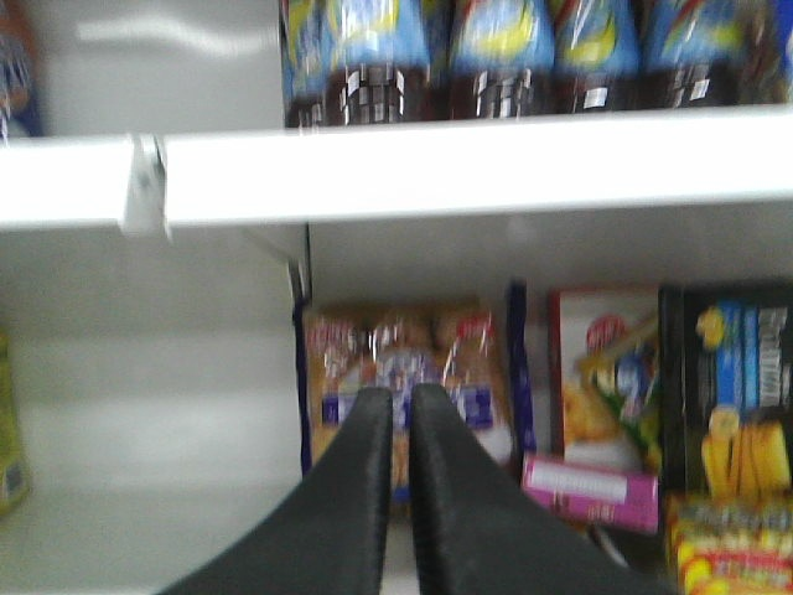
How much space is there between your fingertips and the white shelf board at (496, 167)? About 110mm.
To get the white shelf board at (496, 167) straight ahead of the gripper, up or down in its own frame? Up.
